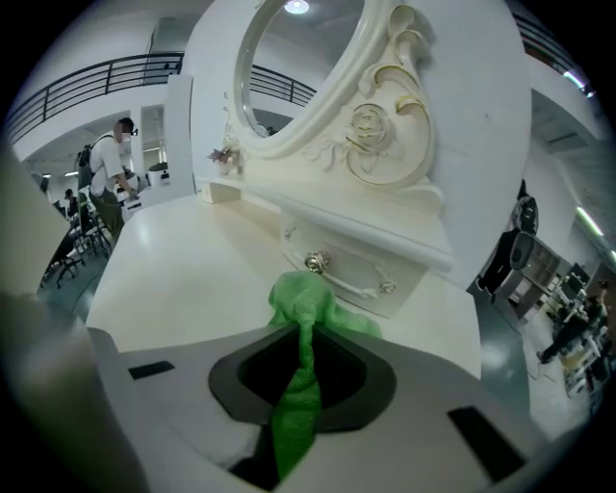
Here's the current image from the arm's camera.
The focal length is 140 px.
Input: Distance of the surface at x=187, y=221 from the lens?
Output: 11.9 in.
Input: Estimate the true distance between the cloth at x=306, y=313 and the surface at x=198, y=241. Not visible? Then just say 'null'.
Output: 9.7 in.
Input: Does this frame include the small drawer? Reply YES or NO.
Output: YES.
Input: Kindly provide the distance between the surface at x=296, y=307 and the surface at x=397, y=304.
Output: 3.6 in.
